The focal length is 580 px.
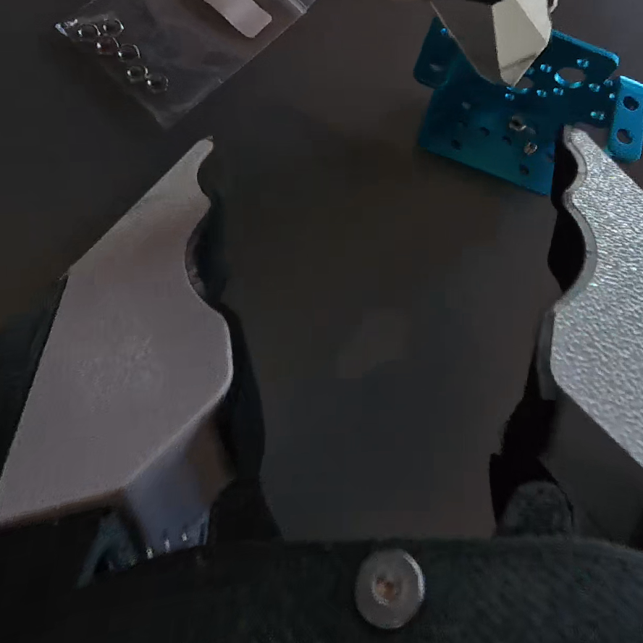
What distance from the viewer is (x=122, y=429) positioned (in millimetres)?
76

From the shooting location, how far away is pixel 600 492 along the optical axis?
0.230 feet

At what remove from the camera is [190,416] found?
76 mm

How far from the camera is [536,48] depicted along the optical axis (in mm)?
119

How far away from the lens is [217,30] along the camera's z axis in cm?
15.4

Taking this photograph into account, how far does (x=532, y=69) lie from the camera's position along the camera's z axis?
0.138 meters
